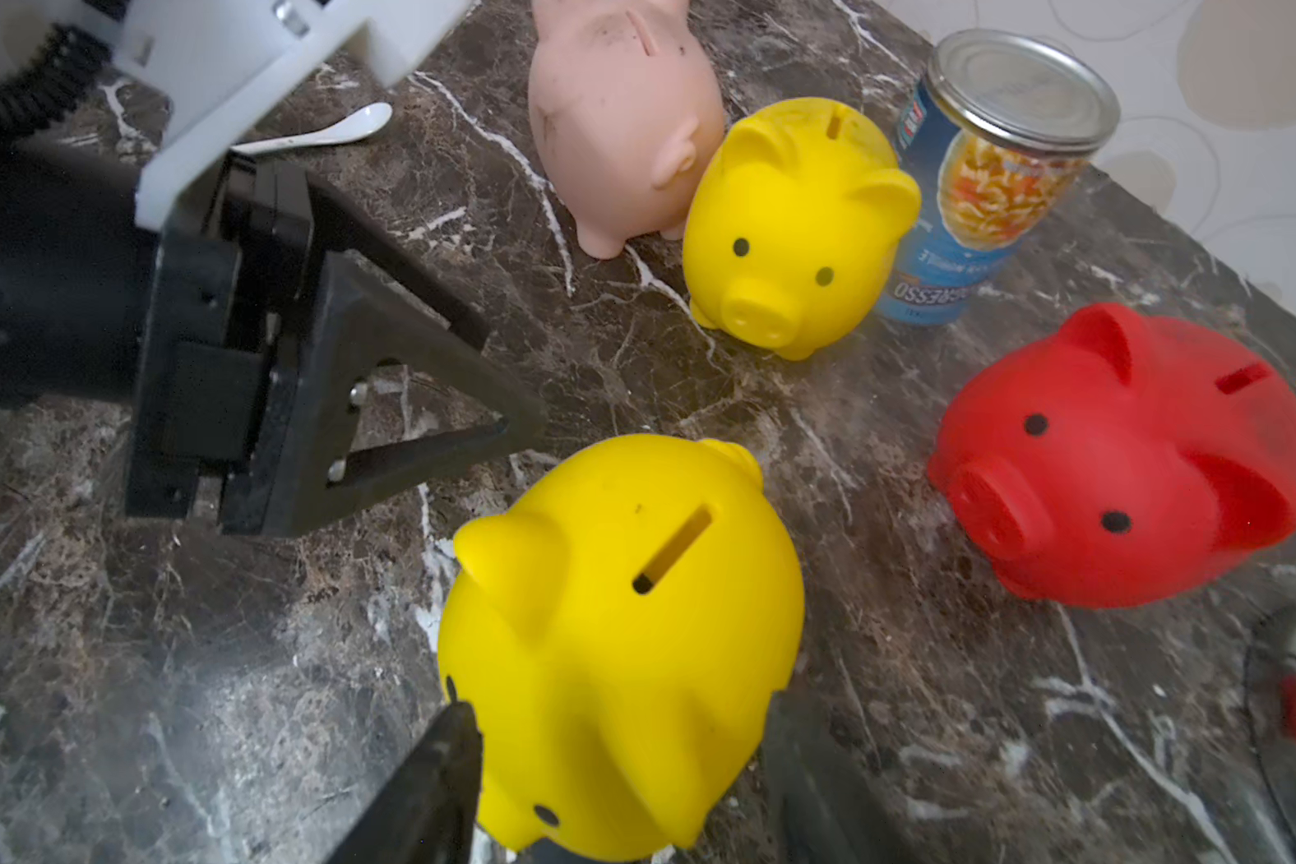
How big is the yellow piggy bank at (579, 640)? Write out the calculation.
Actual span: about 9.0 cm
Endpoints: (441, 624), (793, 666)
Span in pixels = sqrt((793 - 441)^2 + (666 - 624)^2) = 354 px
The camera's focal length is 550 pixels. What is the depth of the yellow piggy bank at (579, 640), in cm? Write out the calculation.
Depth = focal length * actual span / span in pixels = 550 * 9.0 / 354 = 14.0 cm
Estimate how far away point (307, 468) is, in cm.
13.2
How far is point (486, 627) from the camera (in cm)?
12.7
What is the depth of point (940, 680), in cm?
22.8
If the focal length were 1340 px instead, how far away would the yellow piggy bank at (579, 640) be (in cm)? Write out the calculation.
Depth = focal length * actual span / span in pixels = 1340 * 9.0 / 354 = 34.1 cm
